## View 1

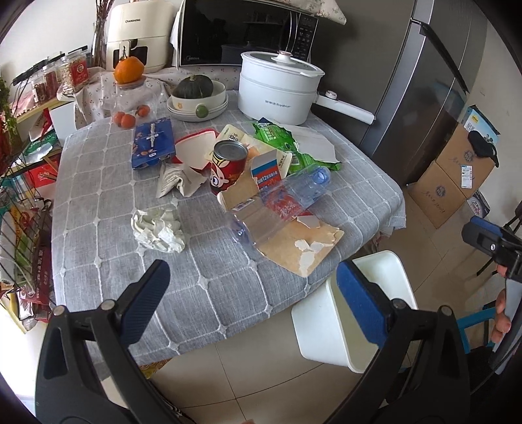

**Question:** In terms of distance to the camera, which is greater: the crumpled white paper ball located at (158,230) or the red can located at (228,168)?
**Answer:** The red can.

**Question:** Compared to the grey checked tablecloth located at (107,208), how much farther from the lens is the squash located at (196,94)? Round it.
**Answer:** 0.16 meters.

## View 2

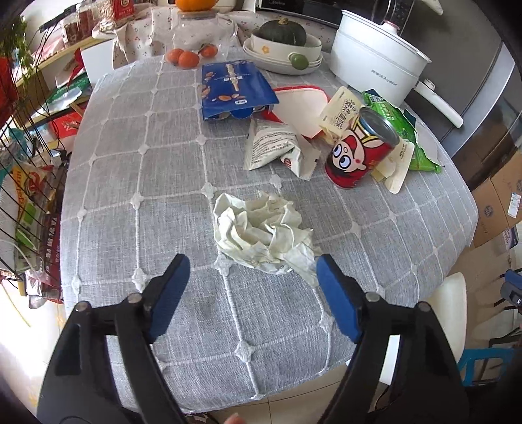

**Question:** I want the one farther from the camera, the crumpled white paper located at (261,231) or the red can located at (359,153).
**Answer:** The red can.

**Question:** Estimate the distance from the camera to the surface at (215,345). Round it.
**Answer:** 0.12 meters.

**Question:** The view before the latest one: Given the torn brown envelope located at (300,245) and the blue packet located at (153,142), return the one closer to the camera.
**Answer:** The torn brown envelope.

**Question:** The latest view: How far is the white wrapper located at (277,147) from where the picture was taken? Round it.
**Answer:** 0.19 meters.

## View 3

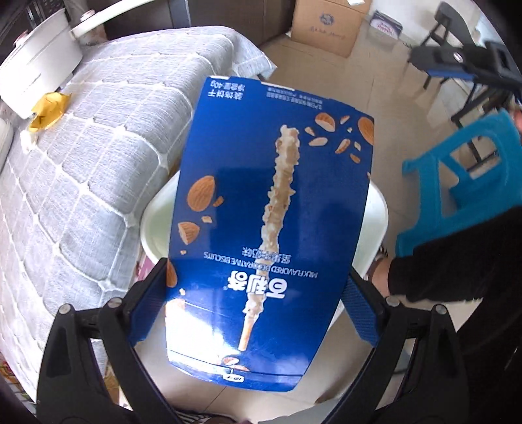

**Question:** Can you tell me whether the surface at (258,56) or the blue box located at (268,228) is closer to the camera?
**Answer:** The blue box located at (268,228).

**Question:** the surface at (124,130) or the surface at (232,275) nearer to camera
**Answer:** The surface at (232,275).

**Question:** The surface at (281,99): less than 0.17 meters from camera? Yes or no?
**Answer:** Yes.

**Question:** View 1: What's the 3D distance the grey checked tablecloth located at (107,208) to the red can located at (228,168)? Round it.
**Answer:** 0.21 meters.

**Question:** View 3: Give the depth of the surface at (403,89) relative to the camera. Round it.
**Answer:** 0.72 meters.

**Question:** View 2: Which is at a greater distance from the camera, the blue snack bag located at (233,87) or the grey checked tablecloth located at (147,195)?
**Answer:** The blue snack bag.

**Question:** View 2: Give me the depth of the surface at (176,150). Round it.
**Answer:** 0.20 meters.

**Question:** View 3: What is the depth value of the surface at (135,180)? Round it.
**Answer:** 0.15 meters.

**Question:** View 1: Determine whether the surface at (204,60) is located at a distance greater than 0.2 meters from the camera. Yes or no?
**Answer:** Yes.

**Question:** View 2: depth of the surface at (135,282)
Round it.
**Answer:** 0.13 meters.

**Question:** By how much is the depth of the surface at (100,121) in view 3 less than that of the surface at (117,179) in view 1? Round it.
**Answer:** 0.17 meters.

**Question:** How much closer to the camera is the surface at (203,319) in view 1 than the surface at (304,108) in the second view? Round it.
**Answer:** 0.07 meters.

